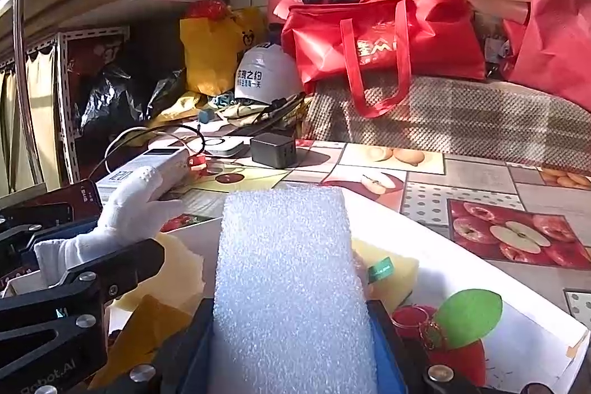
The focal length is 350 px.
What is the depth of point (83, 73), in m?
0.83
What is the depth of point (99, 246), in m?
0.13
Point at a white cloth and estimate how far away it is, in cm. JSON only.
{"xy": [132, 218], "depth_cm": 13.6}
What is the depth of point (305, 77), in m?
0.64
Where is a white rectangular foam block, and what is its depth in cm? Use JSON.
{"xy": [291, 342], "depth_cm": 10.6}
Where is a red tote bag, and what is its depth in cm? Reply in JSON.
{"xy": [409, 23], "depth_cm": 51.0}
